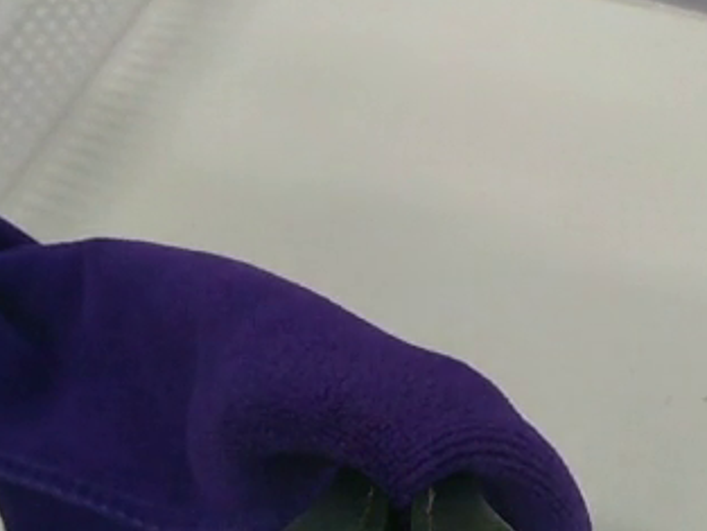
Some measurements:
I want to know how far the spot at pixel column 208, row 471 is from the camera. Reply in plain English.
Looks like 15.4 cm.
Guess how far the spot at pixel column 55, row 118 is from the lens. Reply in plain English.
Looks like 55.6 cm.
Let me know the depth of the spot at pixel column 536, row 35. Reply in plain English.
Looks like 49.6 cm.
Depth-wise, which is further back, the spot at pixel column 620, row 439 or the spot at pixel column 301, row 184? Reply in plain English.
The spot at pixel column 301, row 184 is the farther one.
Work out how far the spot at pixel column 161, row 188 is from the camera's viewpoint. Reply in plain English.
It's 52.9 cm away.
